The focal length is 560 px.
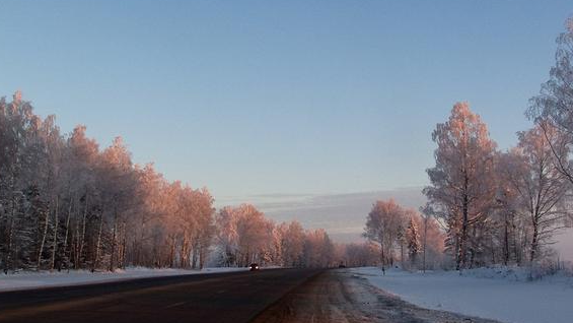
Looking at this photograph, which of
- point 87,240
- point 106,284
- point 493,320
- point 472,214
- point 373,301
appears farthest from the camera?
point 87,240

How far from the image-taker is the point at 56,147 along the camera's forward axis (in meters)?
50.7

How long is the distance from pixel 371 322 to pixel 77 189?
4285 cm

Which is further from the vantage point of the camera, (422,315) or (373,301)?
(373,301)

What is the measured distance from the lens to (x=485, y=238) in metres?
60.4

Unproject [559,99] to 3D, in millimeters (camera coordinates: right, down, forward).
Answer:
(14520, -3320, 29200)

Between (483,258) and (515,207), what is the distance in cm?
1223

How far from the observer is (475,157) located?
51891mm

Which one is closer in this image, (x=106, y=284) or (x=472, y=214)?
(x=106, y=284)

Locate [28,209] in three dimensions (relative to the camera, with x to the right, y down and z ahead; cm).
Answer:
(-2537, 473, 5535)

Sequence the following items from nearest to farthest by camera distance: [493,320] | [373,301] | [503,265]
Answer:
[493,320] < [373,301] < [503,265]

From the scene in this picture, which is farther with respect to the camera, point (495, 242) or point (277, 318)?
point (495, 242)

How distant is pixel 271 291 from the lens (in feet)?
91.3

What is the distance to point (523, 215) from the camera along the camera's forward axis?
5193cm

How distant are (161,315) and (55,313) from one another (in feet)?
8.64

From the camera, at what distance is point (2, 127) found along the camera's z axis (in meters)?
47.1

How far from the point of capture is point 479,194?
51.8 m

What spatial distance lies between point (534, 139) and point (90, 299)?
41.2 meters

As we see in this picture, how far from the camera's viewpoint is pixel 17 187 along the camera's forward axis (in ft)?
165

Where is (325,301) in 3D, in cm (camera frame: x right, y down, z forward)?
(160, 576, 2305)

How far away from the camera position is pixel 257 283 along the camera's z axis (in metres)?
34.7

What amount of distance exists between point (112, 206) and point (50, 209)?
248 inches

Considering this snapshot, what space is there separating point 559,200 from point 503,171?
5374 mm
